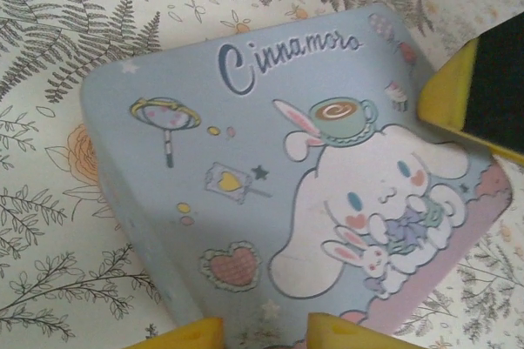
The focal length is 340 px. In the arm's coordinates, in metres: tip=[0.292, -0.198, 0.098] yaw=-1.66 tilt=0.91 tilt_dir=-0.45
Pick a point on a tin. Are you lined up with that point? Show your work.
Tin: at (266, 198)
Going straight down, the gripper lands at: (256, 332)
Error right in the picture ≈ 0.004 m
Error up in the picture ≈ 0.044 m
Picture right, in the arm's axes = (cos(yaw), sin(yaw)) = (cos(-1.66), sin(-1.66)) = (-0.089, -0.996)
Picture up, in the arm's axes = (-sin(yaw), cos(yaw)) = (0.996, -0.089)
Move = error right × picture right + error up × picture up = 0.004 × (-0.089, -0.996) + 0.044 × (0.996, -0.089) = (0.043, -0.008) m
Target = tip + move = (0.292, -0.198) + (0.043, -0.008) = (0.335, -0.206) m
Length of the move = √(0.043² + (-0.008)²) = 0.044 m
Lined up (within 0.02 m)? 0.044 ≥ 0.02, so no
